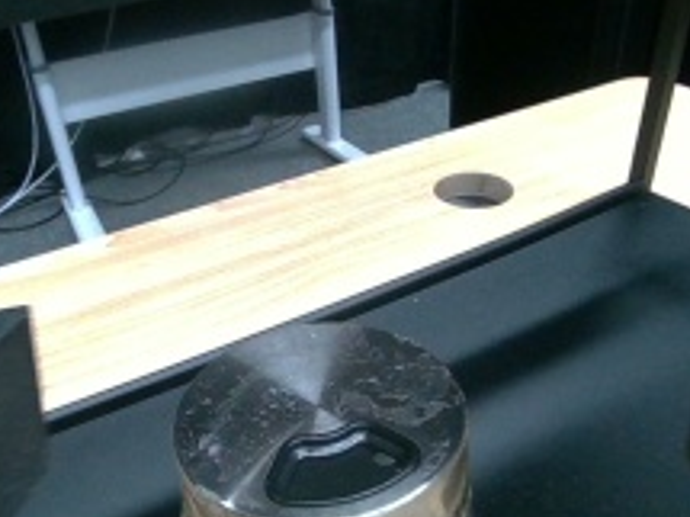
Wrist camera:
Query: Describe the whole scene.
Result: A shiny, scuffed cylinder with a dark recess in its top stands on a black surface in the foreground. Behind it is a light wooden tabletop with a round hole in it. Further back, a white frame with legs stands on a grey floor with loose cables lying around.
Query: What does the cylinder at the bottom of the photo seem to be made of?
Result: Metal
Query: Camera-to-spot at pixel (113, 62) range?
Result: 181.0 cm
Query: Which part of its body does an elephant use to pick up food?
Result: Its trunk
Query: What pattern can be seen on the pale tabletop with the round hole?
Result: Streaky wood grain
